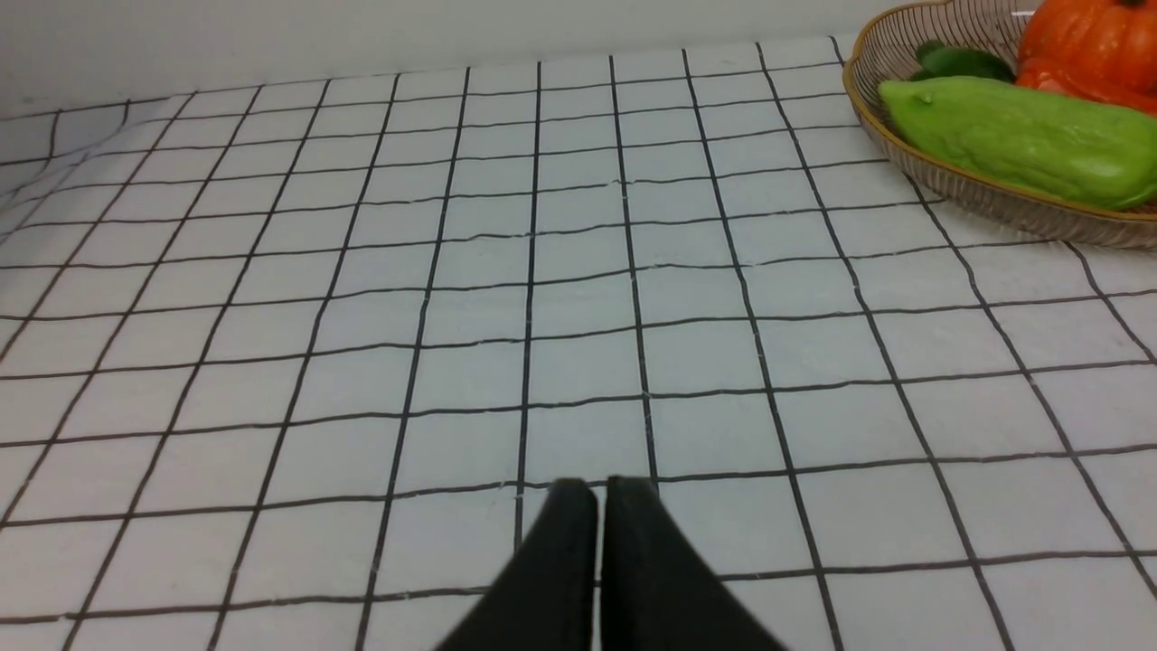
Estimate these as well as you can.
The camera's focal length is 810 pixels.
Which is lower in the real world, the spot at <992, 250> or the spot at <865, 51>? The spot at <992, 250> is lower.
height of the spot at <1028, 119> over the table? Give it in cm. Its height is 4.5 centimetres.
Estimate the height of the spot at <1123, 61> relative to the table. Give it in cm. It's 4.1 centimetres up.
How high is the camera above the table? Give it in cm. It's 23.5 centimetres up.
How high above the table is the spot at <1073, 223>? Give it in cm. Its height is 1.8 centimetres.
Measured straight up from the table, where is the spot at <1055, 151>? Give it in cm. Its height is 3.8 centimetres.
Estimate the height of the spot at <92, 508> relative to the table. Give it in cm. Its height is 0.0 centimetres.
